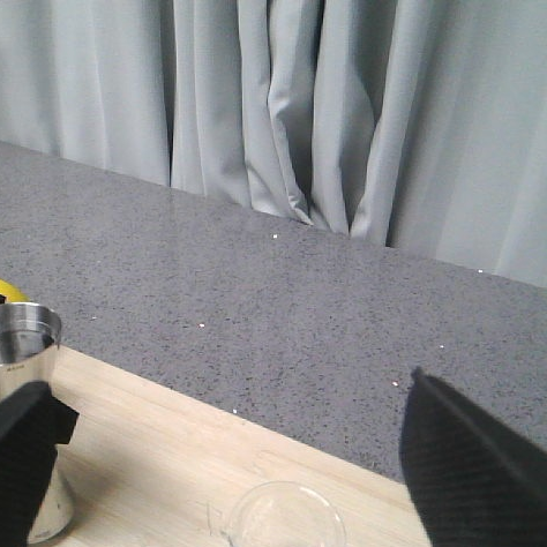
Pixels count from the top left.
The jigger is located 18 cm from the end effector's fingertips.
